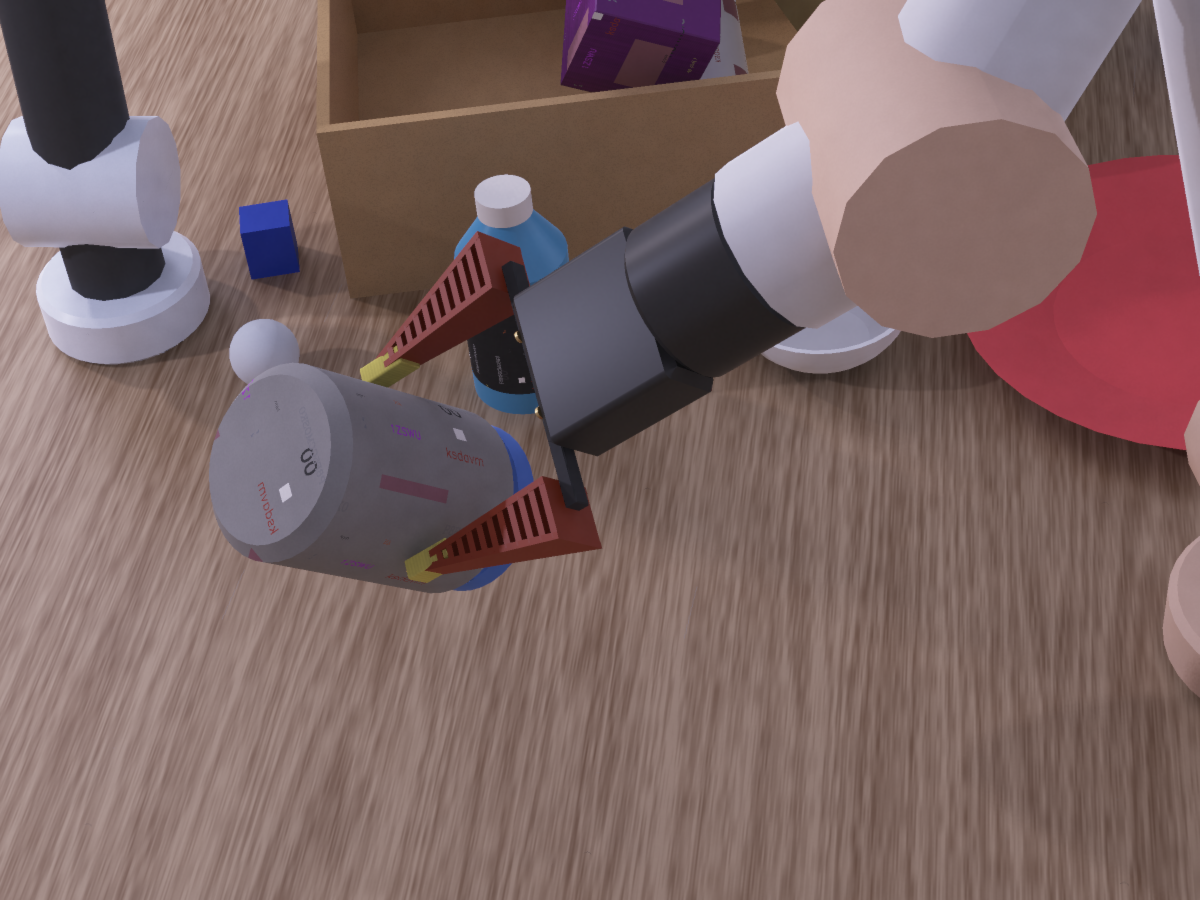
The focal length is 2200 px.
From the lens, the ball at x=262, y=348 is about 1240 millimetres away.
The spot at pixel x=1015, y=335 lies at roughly 1228 millimetres from the camera.
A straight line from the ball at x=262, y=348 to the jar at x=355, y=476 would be 409 millimetres long.
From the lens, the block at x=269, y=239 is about 1327 millimetres away.
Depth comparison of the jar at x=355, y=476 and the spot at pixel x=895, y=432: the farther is the spot at pixel x=895, y=432.
